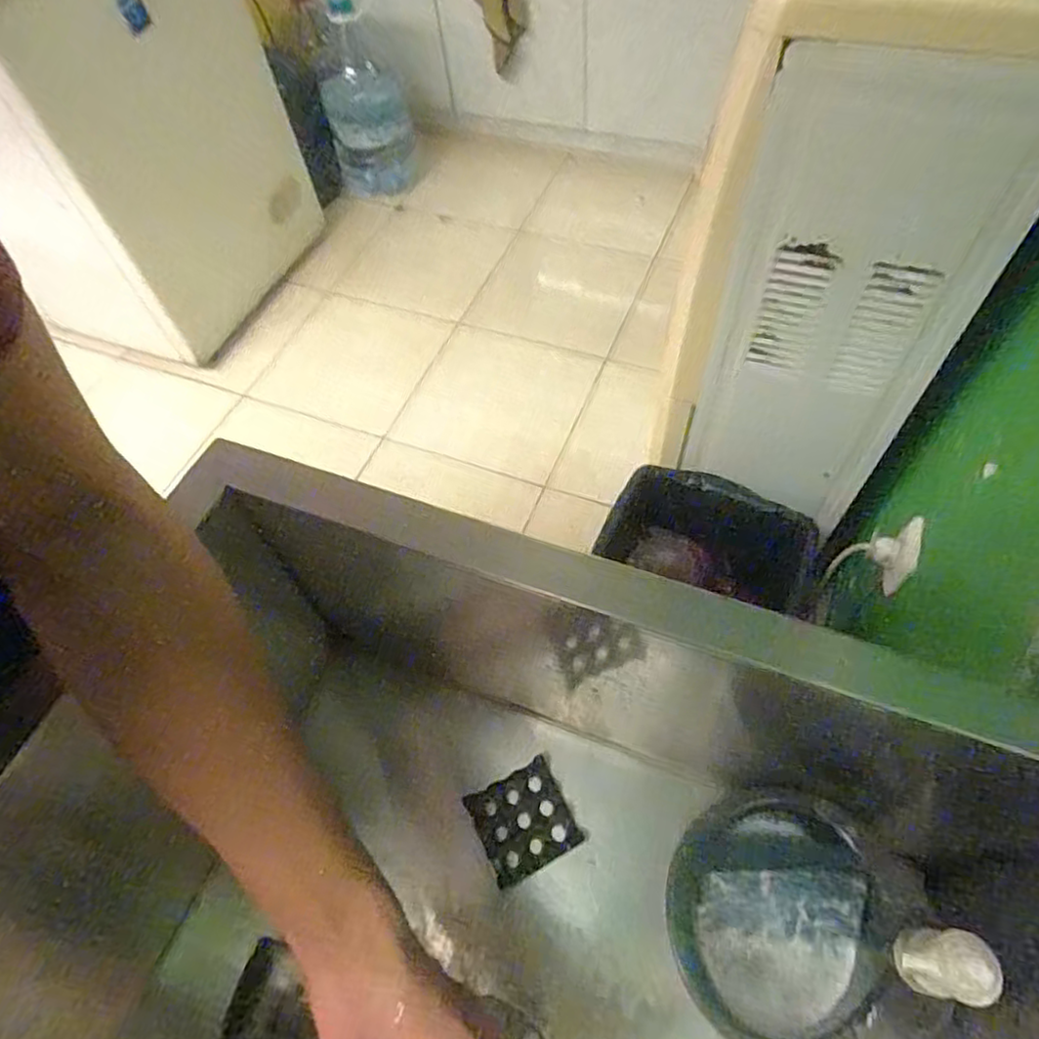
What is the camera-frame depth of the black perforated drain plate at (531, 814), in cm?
51.8
